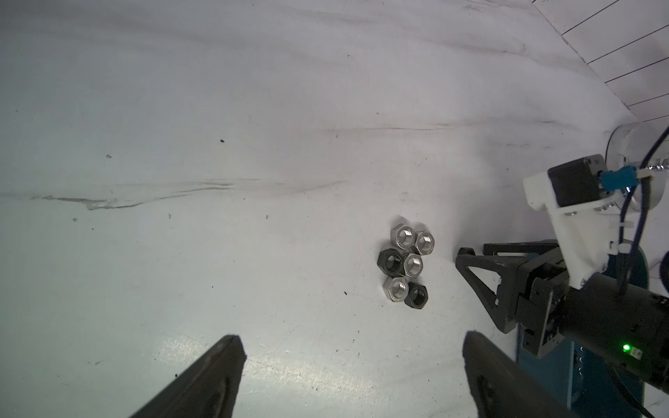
Prompt: Suppose a grasp at the current spot misses the shiny hexagonal nut at column 402, row 235. Seen from the camera, which side of the empty grasp is the shiny hexagonal nut at column 402, row 235 on, right or left?
Response: right

Prompt: Turned upside down, would this picture show the black nut at column 391, row 260 on the gripper's left?
Response: yes

